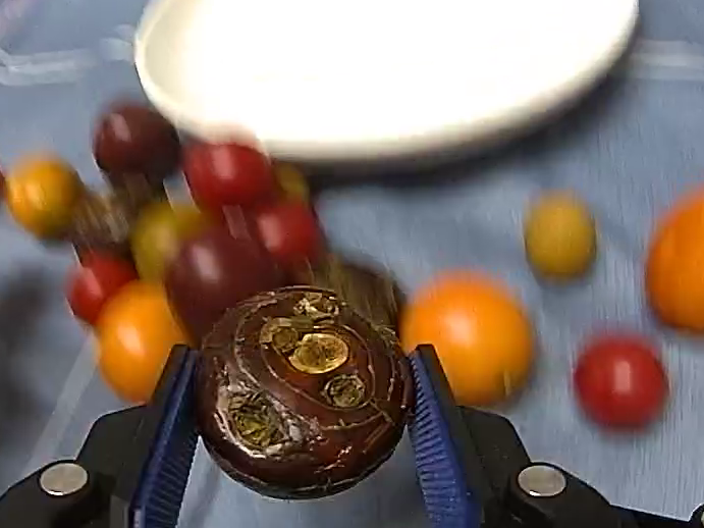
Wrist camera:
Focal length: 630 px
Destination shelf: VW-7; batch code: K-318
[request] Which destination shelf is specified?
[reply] Shelf VW-7
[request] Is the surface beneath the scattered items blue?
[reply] Yes, it is blue.
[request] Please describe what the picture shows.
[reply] A gripper with blue-lined fingers holds a shiny dark brown, rounded item above a blue cloth on which red, orange, yellow and dark round fruits lie near a white plate.
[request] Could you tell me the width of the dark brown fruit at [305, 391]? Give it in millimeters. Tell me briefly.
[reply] About 39 millimetres across.
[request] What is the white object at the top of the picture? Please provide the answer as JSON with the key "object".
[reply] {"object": "plate"}
